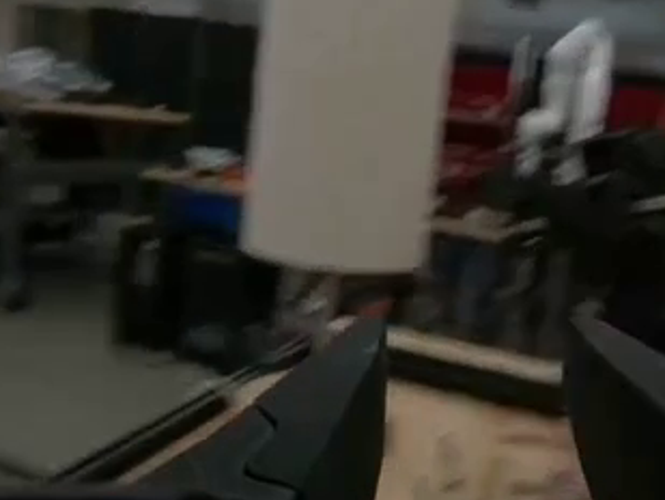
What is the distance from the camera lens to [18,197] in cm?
361.3

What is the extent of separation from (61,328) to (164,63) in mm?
1862

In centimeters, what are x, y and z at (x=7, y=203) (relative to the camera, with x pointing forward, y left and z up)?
(359.6, 156.6, 23.0)

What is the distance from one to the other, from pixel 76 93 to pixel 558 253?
366.8 cm

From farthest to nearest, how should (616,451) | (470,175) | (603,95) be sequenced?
(470,175) > (603,95) > (616,451)

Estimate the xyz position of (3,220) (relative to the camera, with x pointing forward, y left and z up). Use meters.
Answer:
(3.604, 1.588, 0.146)

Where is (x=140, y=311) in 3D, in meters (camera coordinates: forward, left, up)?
(3.222, 0.834, -0.268)

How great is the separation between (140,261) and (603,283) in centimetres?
283.3

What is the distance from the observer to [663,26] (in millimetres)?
4471

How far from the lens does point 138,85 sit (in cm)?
444.4

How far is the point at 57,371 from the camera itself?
283.5cm

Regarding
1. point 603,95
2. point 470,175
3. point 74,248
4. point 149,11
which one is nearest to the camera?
point 603,95

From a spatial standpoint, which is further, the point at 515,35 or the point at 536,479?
the point at 515,35

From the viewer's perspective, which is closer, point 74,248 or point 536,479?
point 536,479

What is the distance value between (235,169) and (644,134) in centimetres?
279.6

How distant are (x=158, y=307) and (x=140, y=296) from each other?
0.132m

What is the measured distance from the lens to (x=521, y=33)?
187.13 inches

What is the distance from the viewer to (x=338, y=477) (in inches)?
2.82

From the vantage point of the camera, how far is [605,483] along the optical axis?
86 mm

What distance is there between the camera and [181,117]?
14.054 feet

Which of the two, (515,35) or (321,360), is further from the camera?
(515,35)

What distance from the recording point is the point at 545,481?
594 mm

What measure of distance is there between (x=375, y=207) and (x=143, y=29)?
4309 mm
